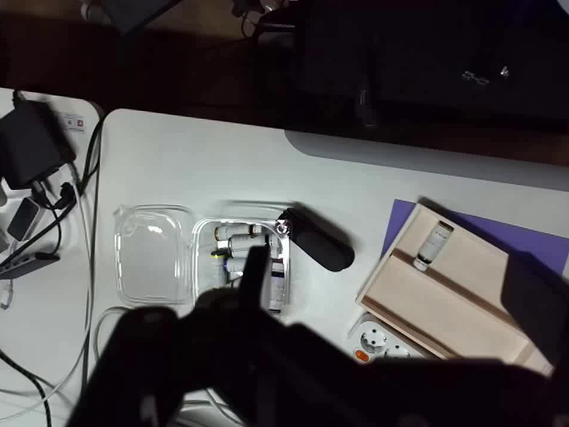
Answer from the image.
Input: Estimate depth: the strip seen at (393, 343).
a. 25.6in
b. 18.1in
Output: a
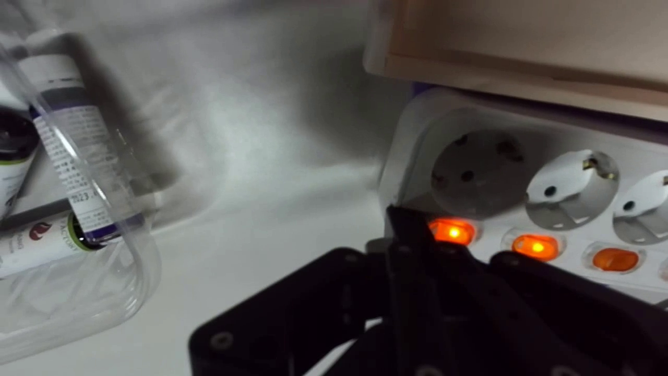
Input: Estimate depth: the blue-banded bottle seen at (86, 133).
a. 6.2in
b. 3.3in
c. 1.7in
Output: a
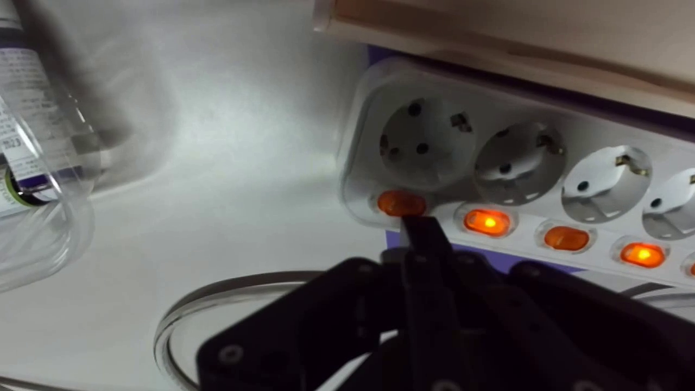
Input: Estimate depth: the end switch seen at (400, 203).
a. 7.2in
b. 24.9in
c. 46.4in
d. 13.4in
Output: a
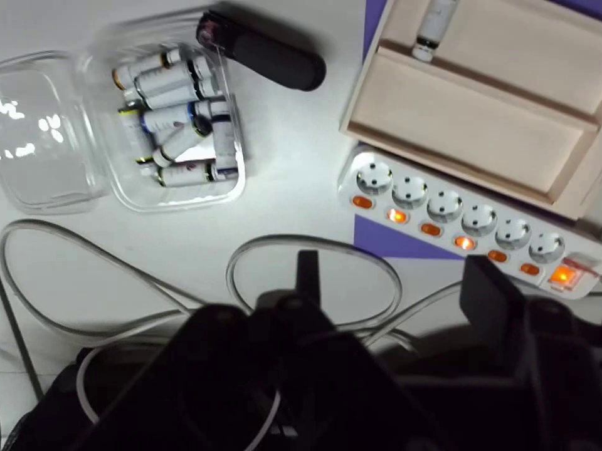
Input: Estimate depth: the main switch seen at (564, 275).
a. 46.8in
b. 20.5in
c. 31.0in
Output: b
